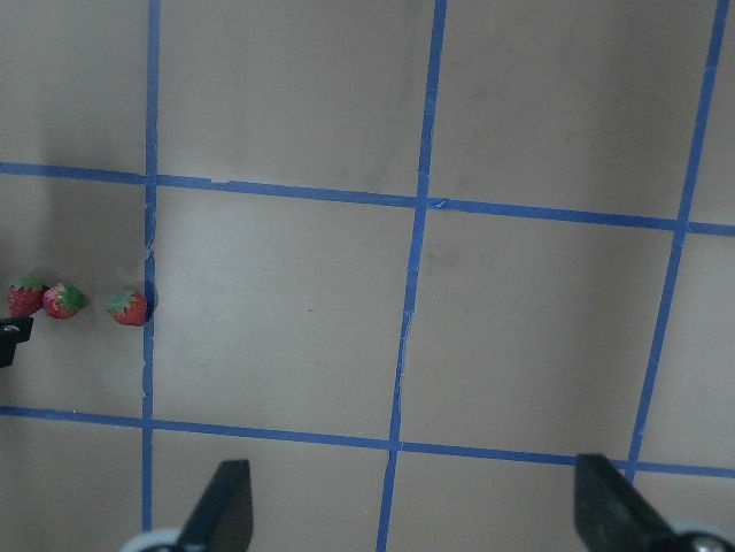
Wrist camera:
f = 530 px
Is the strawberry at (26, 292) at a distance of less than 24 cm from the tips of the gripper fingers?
No.

